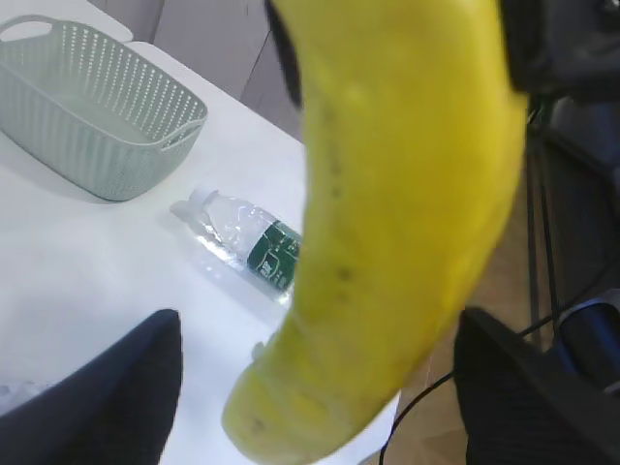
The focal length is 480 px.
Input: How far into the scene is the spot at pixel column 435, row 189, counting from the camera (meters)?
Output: ~0.082 meters
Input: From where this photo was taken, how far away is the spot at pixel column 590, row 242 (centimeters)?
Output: ~279.4 centimeters
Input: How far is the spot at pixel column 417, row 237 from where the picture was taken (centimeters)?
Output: ~8.7 centimeters
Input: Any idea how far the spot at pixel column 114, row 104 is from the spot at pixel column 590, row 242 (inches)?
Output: ~113.9 inches
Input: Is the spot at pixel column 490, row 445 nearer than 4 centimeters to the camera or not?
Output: no
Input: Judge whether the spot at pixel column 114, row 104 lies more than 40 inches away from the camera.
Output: no
